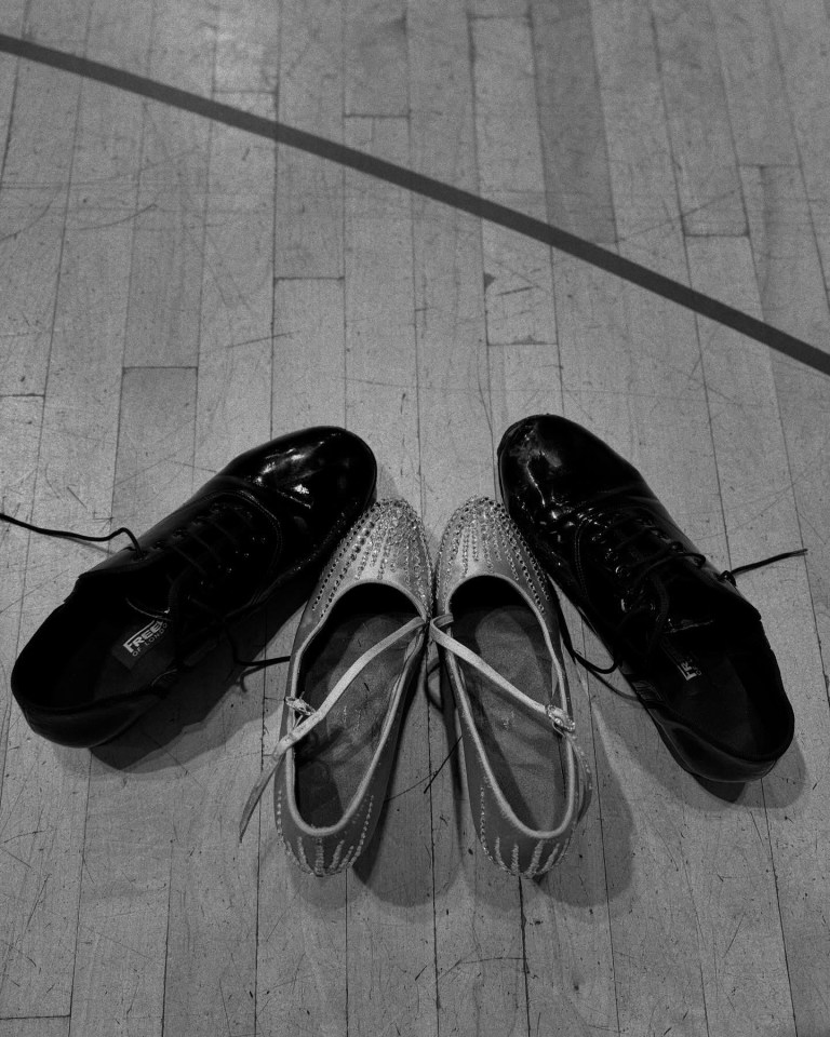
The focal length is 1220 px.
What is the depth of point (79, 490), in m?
0.87
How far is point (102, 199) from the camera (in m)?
0.95
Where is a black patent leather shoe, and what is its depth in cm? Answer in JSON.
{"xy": [647, 600], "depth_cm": 80.9}
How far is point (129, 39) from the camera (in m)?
1.00
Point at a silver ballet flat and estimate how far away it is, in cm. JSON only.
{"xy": [508, 691], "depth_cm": 76.1}
